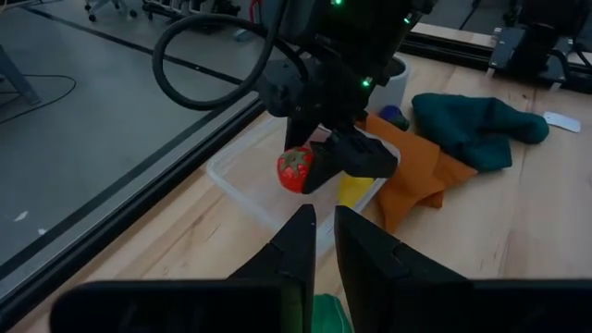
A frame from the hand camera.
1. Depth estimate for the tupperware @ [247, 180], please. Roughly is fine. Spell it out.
Forty-one centimetres
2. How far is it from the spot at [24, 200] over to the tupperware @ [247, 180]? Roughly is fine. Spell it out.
One hundred eighty centimetres
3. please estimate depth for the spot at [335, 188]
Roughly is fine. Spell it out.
Thirty-nine centimetres
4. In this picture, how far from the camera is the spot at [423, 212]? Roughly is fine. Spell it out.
Thirty-seven centimetres
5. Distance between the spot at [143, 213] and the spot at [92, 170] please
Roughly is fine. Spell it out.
One hundred sixty-nine centimetres
